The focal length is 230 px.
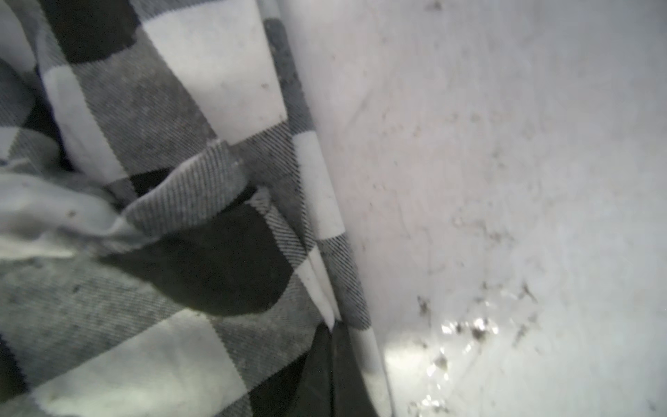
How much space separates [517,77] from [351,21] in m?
0.057

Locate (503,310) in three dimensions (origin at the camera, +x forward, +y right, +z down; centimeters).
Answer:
(8.6, 6.4, 3.7)

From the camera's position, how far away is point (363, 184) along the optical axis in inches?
3.51

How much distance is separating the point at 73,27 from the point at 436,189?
5.35 inches

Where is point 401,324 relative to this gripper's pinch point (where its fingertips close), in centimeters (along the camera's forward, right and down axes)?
(0.0, 3.0, -0.5)

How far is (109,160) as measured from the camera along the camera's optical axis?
0.082 m

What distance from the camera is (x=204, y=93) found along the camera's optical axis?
82 millimetres

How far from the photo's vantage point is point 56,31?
8.0cm

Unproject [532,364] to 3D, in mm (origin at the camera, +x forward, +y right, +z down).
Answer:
(87, 75, 57)

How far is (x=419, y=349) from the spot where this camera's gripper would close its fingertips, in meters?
0.037

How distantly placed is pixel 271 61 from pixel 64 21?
0.231 ft

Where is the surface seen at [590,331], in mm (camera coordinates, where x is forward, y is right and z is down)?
(82, 91, 42)

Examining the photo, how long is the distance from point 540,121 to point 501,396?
9.7 cm

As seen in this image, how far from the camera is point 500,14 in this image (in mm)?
73

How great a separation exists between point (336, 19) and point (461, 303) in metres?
0.107

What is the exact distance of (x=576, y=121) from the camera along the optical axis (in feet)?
0.242

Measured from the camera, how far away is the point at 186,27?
7.8 cm

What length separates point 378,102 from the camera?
0.275 ft

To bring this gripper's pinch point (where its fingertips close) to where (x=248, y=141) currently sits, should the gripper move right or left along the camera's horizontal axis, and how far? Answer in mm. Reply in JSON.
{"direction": "left", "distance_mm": 29}

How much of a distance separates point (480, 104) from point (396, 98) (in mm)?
28

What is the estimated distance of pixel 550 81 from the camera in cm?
7.4
